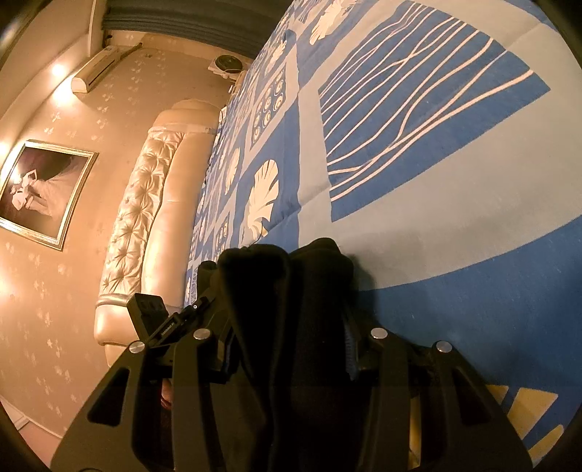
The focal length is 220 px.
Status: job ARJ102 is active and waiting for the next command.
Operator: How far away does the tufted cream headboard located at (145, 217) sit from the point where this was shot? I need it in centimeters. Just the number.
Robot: 116.8
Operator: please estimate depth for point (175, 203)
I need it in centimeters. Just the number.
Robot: 123.2
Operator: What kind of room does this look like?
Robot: It looks like a bedroom, with the camera close to a bed.
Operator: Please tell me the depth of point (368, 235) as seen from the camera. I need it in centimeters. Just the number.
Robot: 11.3
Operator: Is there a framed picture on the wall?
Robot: Yes, there is.
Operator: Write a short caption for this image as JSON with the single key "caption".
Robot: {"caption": "A dark gripper over a blue and grey patterned bed cover"}
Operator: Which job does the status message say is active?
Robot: ARJ102
